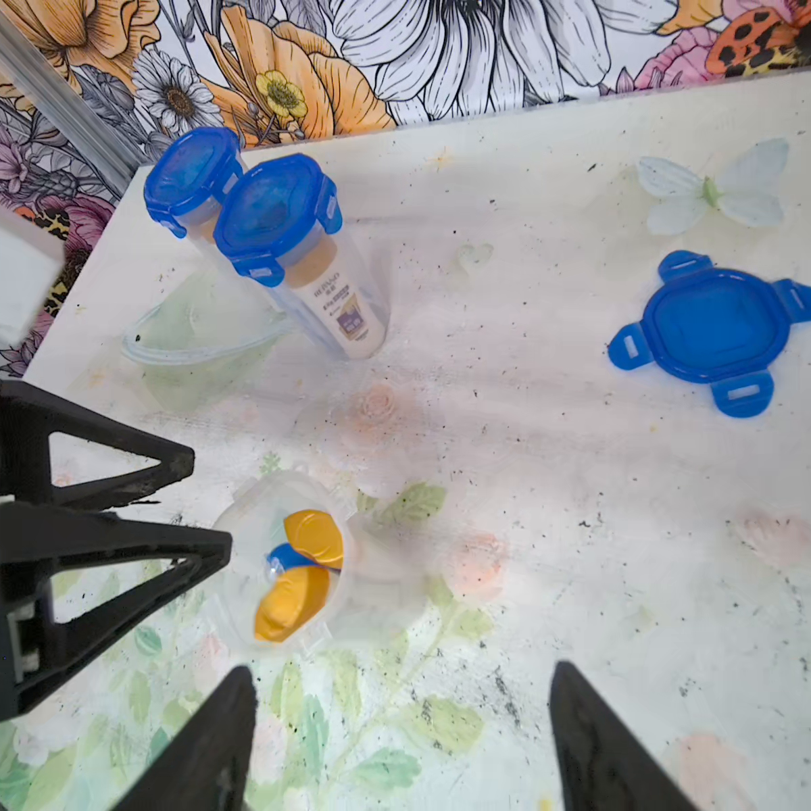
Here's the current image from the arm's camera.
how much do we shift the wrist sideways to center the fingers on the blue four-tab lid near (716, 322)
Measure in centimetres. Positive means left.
-21.7
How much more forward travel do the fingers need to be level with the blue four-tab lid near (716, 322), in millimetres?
250
